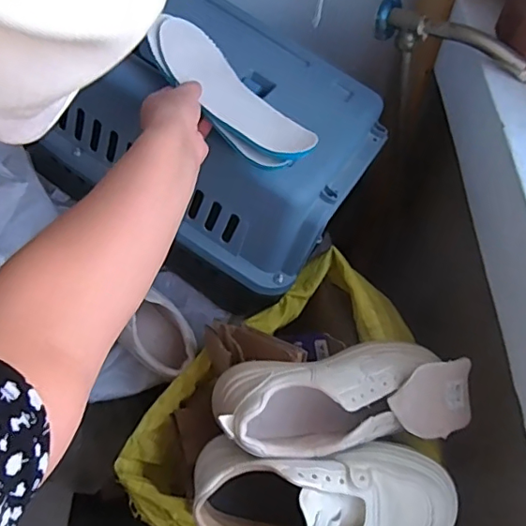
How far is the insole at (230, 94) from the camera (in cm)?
54.3
